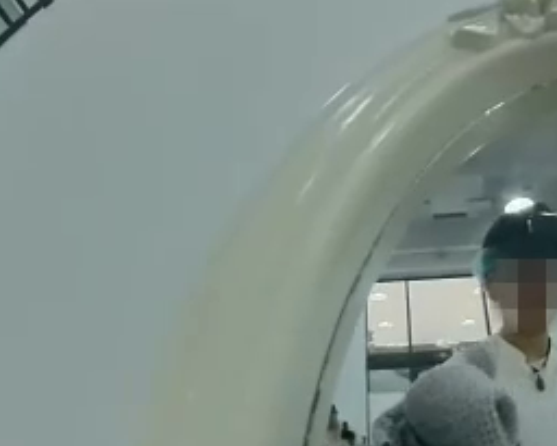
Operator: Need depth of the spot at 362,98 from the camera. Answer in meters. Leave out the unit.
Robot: 0.153
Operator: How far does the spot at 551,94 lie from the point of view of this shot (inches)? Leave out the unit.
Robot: 6.5
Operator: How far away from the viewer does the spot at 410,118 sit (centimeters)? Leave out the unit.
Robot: 13.7
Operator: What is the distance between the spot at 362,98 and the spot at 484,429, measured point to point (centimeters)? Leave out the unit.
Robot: 15.0
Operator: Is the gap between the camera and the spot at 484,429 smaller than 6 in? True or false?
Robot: true
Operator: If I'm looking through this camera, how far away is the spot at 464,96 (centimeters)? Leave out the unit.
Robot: 14.7
